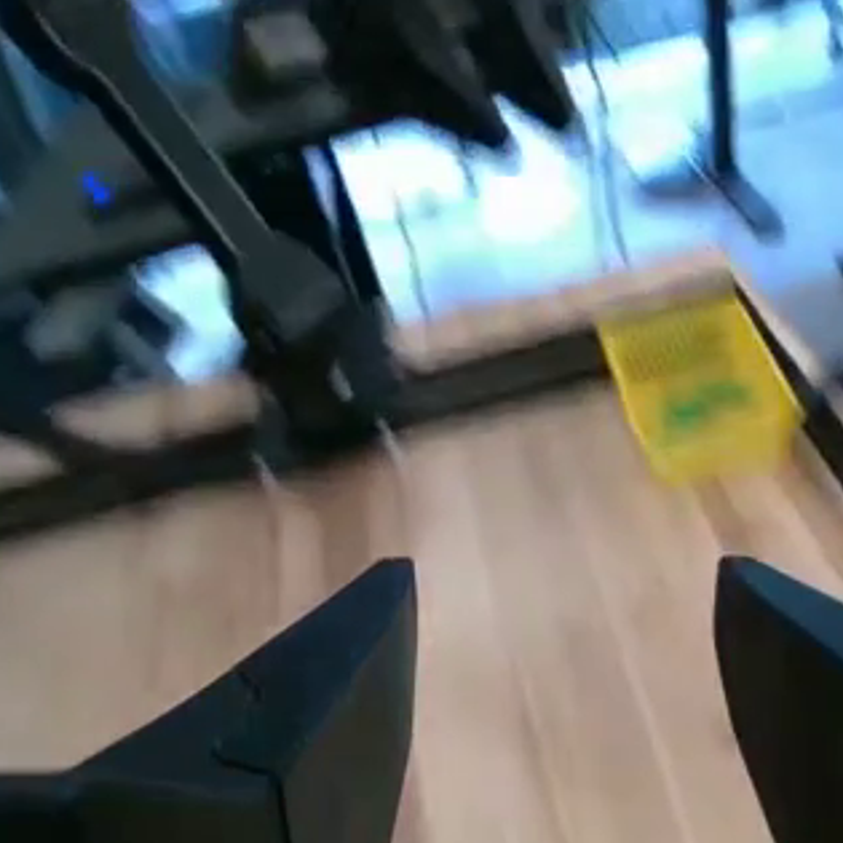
(1) The yellow basket at column 702, row 386 less wide than 29 cm? True or false?
Solution: True
(2) What's the depth of the yellow basket at column 702, row 386 in this frame? (Unit: centimetres)
Solution: Around 70.3 cm
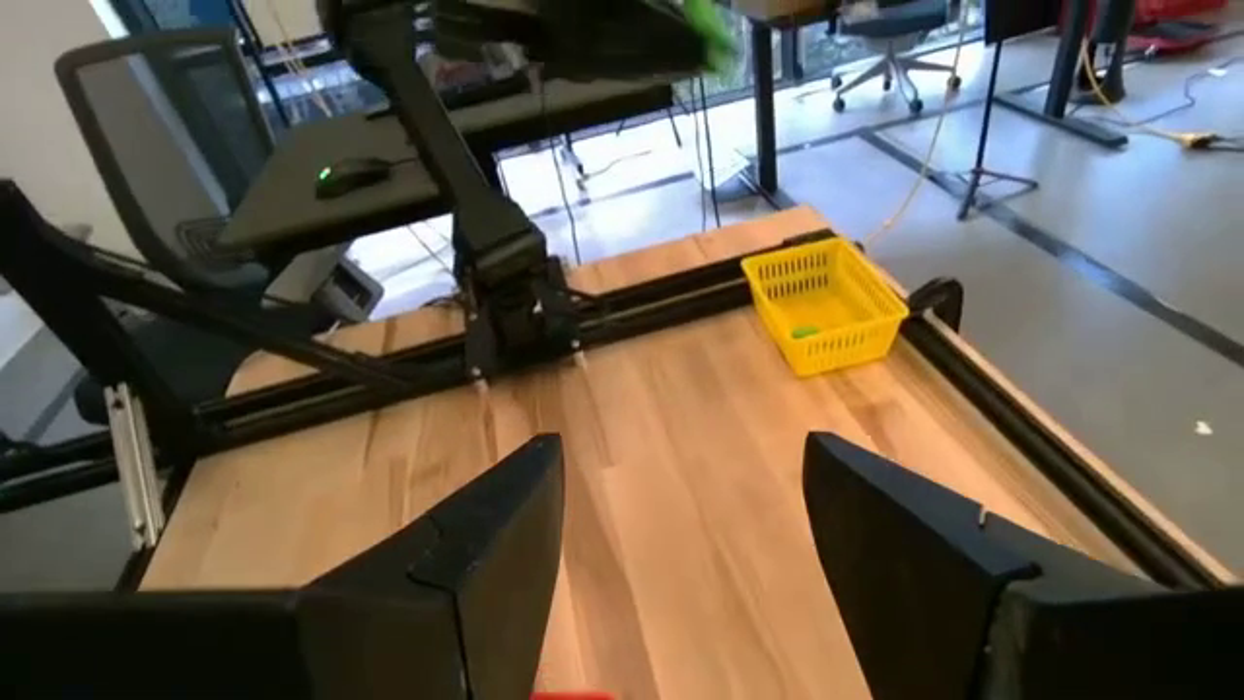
(3) What's the depth of the yellow basket at column 830, row 310 in this frame? (Unit: centimetres)
Solution: Around 66.7 cm
